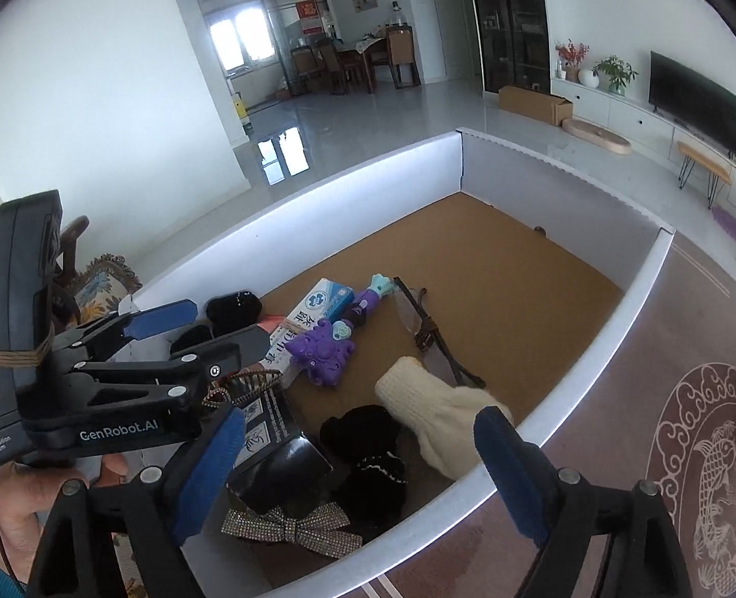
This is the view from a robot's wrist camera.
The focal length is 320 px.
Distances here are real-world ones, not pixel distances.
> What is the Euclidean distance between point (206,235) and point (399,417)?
About 1.814 metres.
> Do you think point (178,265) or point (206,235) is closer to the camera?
Point (178,265).
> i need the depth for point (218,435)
About 0.086 metres.
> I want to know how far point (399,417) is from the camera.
About 0.222 metres.
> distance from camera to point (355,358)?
About 0.286 metres.
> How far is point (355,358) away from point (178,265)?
About 0.205 metres.
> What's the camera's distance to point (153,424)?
About 0.089 metres.
